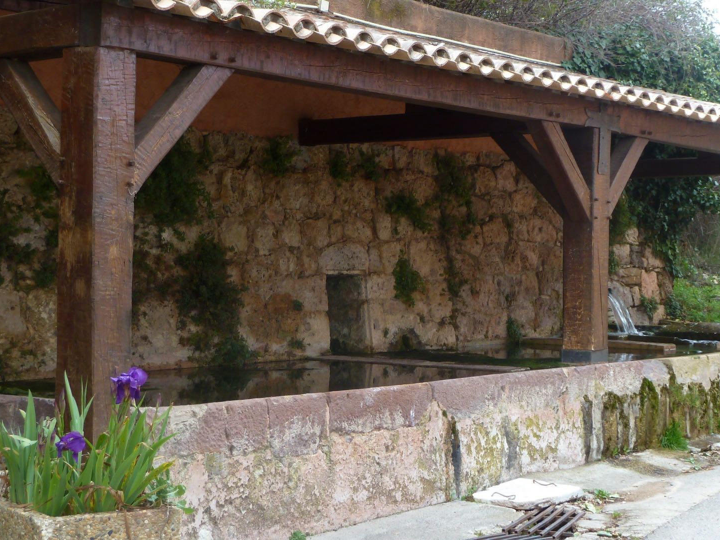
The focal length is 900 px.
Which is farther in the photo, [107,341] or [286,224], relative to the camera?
[286,224]

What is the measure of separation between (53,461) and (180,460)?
1024mm

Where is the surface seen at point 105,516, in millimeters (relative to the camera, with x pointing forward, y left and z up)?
(2822, 785, -763)

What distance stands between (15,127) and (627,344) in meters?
5.50

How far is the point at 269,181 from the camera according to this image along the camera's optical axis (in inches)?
310

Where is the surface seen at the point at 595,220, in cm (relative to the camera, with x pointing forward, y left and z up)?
(671, -177, 37)

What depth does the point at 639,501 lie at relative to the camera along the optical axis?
5412mm

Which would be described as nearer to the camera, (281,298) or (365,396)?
(365,396)

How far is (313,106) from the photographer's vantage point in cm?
822

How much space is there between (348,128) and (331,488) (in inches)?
156

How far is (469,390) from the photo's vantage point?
530 cm

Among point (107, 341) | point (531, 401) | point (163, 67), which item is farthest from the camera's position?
point (163, 67)

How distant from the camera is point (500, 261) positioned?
9.86 metres

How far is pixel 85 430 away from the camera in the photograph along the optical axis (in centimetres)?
385

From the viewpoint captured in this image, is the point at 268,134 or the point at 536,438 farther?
the point at 268,134

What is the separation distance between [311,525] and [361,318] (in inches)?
164

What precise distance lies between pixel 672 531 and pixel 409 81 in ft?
9.46

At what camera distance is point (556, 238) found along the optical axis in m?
10.6

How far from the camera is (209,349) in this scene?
289 inches

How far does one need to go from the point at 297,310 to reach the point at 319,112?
72.4 inches

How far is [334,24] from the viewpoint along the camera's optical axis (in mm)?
4639

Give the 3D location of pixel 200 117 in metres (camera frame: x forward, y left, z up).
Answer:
(7.35, 1.29, 1.23)

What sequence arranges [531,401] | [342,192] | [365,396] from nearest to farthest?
[365,396] → [531,401] → [342,192]
